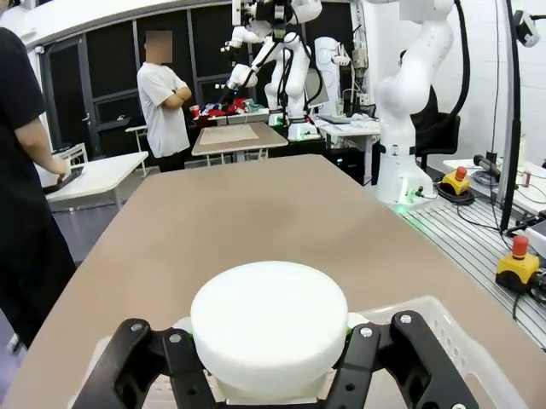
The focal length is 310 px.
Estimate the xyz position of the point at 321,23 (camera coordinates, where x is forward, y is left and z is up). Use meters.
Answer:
(4.508, -0.828, 3.148)

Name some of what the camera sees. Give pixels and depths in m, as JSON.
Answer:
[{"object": "big white round stopper", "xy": [270, 322], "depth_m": 0.092}]

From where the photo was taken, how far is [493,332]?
0.261 metres

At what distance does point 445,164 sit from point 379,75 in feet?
12.396

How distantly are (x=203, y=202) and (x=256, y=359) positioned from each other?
2.111ft

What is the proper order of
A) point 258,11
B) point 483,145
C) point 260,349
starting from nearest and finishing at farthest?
1. point 260,349
2. point 258,11
3. point 483,145

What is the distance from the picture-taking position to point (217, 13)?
13.907 ft

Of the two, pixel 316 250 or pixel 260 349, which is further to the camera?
pixel 316 250

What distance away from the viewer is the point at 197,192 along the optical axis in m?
0.775

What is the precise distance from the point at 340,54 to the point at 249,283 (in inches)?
120.32

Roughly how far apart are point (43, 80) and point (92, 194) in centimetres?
489.9

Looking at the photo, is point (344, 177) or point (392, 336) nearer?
point (392, 336)

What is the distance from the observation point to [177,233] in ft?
1.847

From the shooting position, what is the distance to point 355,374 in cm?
8.3

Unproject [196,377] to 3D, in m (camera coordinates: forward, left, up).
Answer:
(0.084, 0.023, -0.052)

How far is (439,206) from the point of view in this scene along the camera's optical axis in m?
0.884

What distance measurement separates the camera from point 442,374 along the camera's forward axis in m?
0.076

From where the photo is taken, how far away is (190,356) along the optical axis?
92mm
